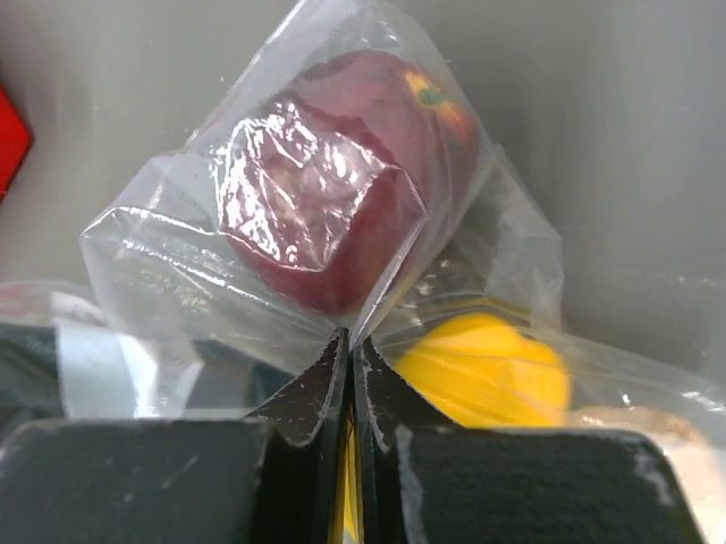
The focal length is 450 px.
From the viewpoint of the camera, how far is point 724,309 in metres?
0.145

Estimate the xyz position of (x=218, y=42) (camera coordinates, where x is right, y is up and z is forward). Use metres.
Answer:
(-0.072, 0.116, 0.218)

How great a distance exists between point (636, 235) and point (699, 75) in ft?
0.172

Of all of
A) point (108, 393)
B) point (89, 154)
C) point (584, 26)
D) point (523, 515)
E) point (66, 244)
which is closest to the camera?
point (523, 515)

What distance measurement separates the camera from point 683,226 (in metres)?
0.146

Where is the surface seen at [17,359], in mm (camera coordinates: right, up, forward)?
(-92, -22, 117)

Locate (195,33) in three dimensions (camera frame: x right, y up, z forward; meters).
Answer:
(-0.085, 0.123, 0.223)

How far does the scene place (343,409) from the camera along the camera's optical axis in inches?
3.32

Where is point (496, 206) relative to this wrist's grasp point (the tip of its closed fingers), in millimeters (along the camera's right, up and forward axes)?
(56, 47, 25)

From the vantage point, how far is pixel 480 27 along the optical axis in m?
0.165

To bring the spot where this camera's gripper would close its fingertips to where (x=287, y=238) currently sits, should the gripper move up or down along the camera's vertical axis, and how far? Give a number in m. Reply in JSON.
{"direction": "up", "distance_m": 0.033}

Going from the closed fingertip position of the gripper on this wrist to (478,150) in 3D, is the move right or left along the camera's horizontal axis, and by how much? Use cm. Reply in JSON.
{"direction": "right", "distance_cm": 4.8}

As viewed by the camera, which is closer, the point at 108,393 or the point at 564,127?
the point at 108,393

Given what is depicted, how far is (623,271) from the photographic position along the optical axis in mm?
156

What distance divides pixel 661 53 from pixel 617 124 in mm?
24

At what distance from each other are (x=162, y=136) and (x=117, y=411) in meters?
0.168

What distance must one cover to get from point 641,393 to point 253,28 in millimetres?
228

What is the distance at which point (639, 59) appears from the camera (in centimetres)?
14.5

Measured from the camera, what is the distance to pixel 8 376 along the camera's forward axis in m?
0.115

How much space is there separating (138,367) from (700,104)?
195mm

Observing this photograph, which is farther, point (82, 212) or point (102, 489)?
point (82, 212)

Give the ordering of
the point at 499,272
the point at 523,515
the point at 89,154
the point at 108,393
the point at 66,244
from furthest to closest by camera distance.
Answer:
the point at 66,244
the point at 89,154
the point at 499,272
the point at 108,393
the point at 523,515

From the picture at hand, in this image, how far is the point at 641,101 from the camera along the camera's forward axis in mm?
146

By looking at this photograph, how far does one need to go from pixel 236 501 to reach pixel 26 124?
36.5 centimetres

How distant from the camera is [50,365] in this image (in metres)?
0.122

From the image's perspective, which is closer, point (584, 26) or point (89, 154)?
point (584, 26)

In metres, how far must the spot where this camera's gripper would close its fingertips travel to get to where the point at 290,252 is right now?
0.036
